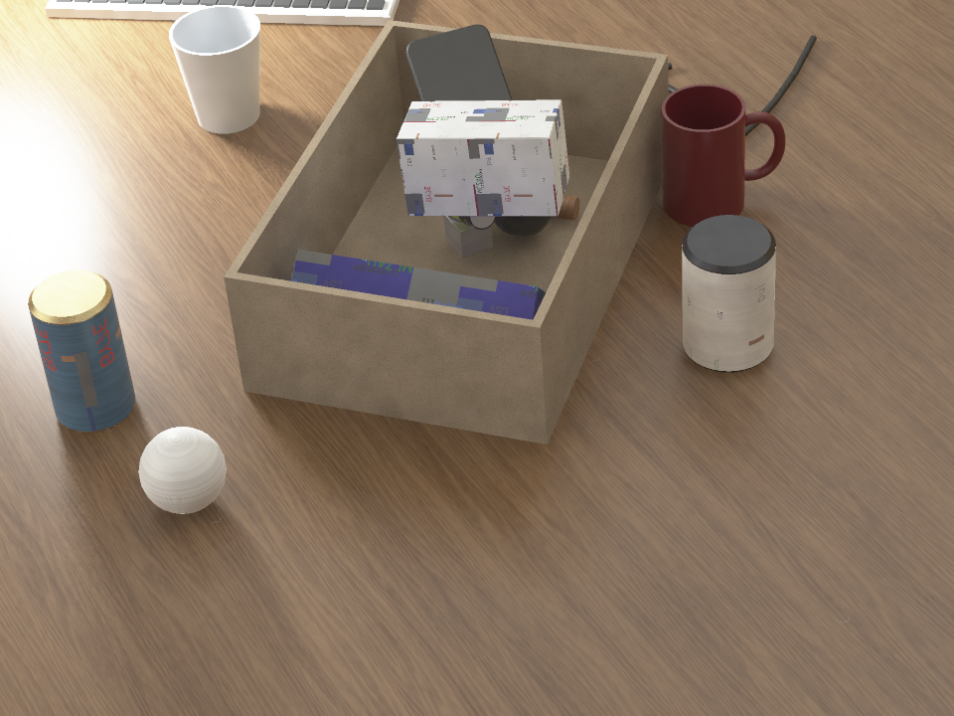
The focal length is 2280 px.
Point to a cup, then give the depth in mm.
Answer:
(220, 66), 2092 mm

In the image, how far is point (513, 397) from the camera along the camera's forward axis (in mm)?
1778

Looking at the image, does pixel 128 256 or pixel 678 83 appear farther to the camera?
pixel 678 83

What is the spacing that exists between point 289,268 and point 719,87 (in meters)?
0.407

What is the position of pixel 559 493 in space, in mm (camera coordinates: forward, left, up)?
(1757, -64, -104)

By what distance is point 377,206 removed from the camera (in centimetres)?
204.6

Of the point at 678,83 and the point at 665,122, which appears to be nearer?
the point at 665,122

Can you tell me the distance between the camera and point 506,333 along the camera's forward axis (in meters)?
1.736

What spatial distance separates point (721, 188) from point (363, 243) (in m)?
0.317

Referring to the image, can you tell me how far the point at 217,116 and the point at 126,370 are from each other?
1.266 ft

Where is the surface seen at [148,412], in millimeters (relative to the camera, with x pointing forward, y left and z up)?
(1860, 268, -44)

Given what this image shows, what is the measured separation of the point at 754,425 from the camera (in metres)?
1.801

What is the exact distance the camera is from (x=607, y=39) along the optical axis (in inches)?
87.91

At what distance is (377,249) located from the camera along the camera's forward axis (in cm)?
199.9

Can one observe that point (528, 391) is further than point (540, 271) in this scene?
No

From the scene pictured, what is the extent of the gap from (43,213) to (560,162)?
50.5 centimetres

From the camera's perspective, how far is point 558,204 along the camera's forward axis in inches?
73.71

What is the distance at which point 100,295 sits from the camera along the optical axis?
178.3 cm
